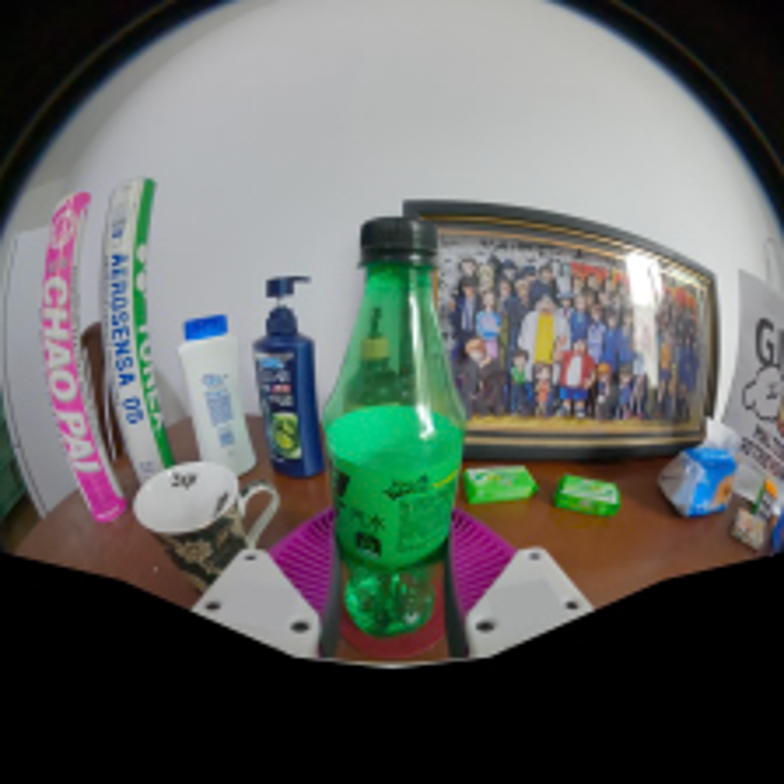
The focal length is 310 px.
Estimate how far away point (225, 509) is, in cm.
17.0
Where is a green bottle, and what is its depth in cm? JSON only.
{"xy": [393, 421], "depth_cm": 9.8}
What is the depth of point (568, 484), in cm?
30.9
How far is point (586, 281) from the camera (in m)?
0.355
